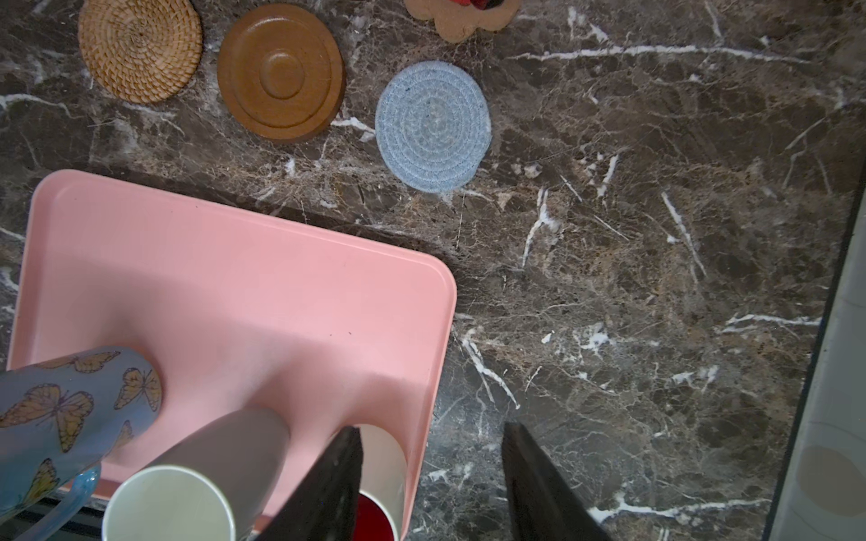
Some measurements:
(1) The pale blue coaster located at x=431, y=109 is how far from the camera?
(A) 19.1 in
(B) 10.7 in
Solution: (B)
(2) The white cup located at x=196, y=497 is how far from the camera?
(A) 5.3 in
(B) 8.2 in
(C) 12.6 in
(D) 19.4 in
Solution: (B)
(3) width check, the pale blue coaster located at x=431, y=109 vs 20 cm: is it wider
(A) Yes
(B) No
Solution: (B)
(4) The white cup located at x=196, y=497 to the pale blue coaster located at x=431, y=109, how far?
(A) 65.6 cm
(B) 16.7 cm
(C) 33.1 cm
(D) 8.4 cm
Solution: (C)
